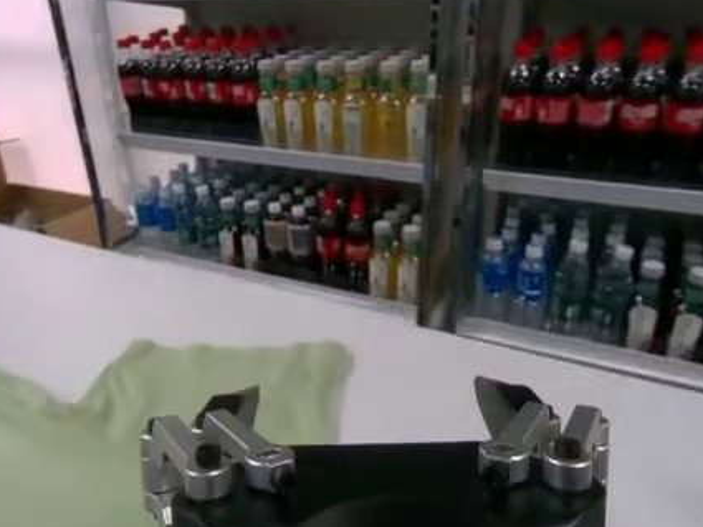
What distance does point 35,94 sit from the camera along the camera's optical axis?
2.49 m

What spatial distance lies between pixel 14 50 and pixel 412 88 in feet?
7.07

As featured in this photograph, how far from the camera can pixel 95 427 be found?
353 mm

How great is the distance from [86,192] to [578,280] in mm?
2328

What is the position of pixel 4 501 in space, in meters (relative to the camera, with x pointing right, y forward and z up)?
(-0.194, 0.303, -0.133)

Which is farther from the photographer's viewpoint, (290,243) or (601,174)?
(290,243)

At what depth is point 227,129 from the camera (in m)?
1.34

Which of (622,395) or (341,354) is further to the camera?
(341,354)

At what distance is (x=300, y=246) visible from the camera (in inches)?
53.07

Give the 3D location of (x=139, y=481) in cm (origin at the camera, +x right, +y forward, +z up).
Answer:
(-12.2, 31.3, -12.6)

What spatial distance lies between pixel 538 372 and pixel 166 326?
30.1 centimetres

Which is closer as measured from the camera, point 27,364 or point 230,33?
point 27,364

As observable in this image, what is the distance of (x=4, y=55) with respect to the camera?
2473 millimetres

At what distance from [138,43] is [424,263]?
0.93 metres

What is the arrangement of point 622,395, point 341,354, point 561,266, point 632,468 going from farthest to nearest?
point 561,266 > point 341,354 > point 622,395 > point 632,468

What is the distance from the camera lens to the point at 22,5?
2298 millimetres

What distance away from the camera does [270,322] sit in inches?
18.25

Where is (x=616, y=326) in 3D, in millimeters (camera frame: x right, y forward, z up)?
(526, 1079, -125)

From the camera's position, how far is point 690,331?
100.8 cm

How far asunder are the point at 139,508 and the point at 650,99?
98.0cm

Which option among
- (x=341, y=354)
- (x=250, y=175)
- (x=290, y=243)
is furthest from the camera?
(x=250, y=175)

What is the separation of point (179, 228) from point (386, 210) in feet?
1.93

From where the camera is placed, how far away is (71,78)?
135.2 centimetres
